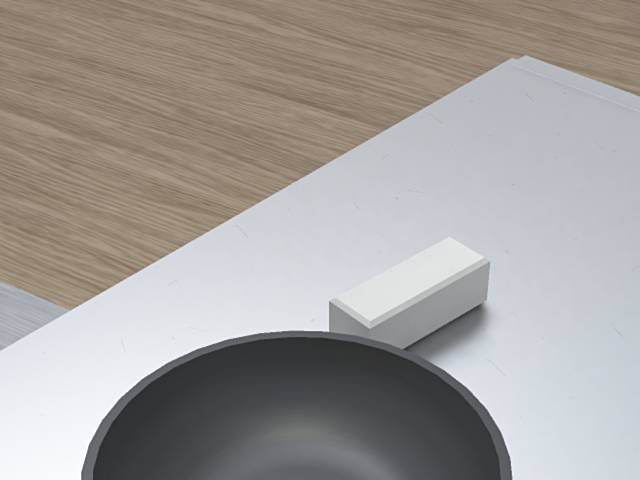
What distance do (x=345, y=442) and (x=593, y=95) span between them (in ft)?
0.806

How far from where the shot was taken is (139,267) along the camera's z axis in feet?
7.543

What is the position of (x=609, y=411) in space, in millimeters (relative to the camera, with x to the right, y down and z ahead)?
(87, 52, 387)

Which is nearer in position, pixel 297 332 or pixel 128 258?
pixel 297 332

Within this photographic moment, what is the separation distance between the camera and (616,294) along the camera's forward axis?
435 millimetres

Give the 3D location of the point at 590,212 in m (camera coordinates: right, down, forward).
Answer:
(0.101, -0.010, 0.476)

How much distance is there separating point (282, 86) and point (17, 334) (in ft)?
6.577

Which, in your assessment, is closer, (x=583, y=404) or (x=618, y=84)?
(x=583, y=404)

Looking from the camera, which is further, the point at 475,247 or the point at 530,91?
the point at 530,91

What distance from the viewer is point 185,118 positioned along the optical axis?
2.748 meters

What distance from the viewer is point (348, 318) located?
15.71 inches

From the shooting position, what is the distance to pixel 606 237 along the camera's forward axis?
463 millimetres

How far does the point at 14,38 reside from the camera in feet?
10.086

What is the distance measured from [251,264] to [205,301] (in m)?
0.026

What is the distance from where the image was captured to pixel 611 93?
552mm

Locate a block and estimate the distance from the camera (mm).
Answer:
[413, 296], 403 mm

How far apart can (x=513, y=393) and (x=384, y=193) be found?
0.392 feet

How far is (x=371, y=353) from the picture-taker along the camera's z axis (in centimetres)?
37.1
